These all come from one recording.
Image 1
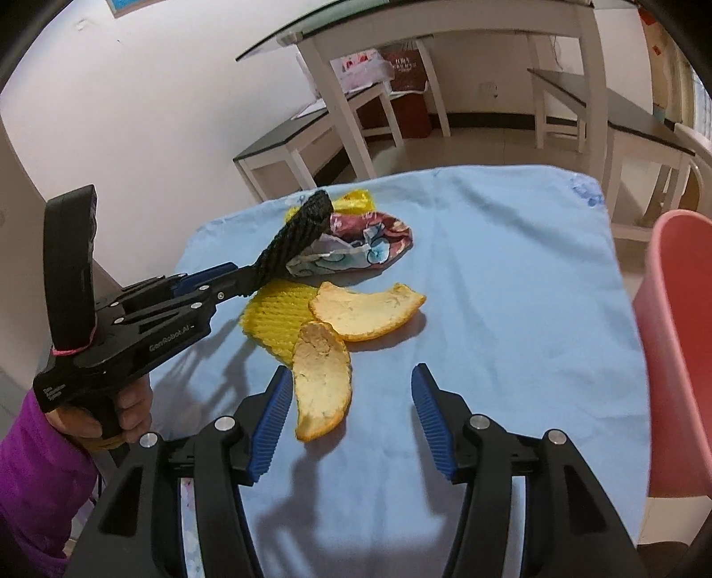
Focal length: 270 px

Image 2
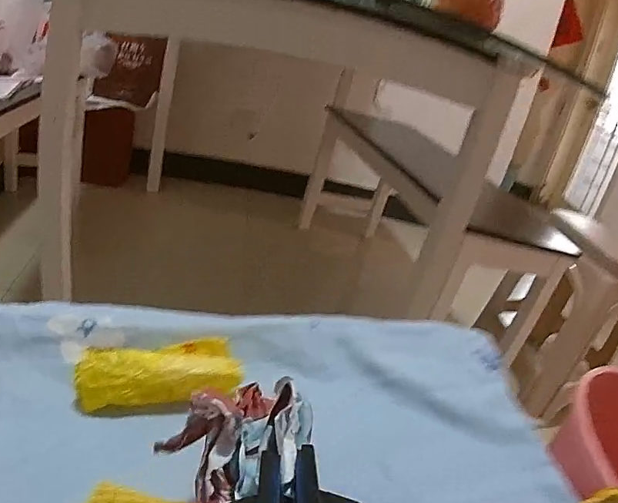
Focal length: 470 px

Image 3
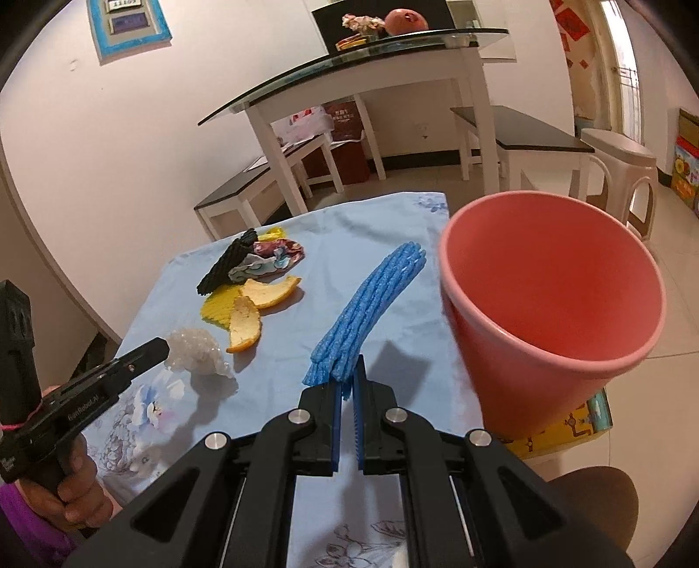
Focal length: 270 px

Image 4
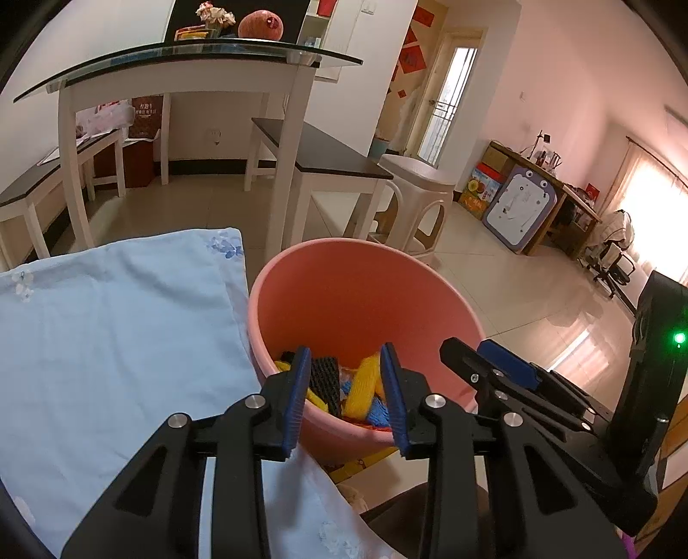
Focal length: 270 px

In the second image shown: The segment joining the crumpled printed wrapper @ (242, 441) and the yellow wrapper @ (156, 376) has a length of 4.7 inches.
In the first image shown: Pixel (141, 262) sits 27.4 inches from the camera.
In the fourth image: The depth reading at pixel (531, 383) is 5.6 inches.
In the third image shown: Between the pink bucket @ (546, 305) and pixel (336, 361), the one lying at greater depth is the pink bucket @ (546, 305).
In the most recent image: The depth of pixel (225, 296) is 8.7 inches.
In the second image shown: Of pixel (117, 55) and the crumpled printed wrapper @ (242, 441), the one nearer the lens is the crumpled printed wrapper @ (242, 441).
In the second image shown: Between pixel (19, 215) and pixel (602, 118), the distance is 135.8 inches.
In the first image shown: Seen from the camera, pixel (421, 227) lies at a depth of 8.6 inches.
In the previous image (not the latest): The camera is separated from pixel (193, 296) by 14.4 inches.
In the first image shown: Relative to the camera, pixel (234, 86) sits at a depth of 31.0 inches.
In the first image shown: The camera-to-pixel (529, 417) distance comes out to 4.3 inches.
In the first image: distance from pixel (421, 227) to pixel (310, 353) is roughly 5.4 inches
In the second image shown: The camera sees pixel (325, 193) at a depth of 71.1 inches.
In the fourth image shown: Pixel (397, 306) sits 12.8 inches from the camera.
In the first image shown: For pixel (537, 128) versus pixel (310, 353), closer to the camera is pixel (310, 353).
